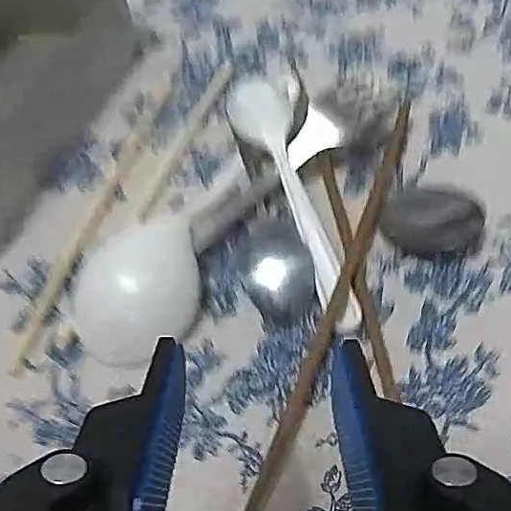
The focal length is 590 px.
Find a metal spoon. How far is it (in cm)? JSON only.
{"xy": [274, 265], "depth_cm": 25.0}
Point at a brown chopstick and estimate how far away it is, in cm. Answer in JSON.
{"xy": [290, 420], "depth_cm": 20.4}
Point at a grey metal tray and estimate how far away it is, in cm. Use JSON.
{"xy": [10, 115], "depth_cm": 26.5}
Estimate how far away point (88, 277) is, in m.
0.23
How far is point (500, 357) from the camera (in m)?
0.21
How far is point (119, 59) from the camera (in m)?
0.35
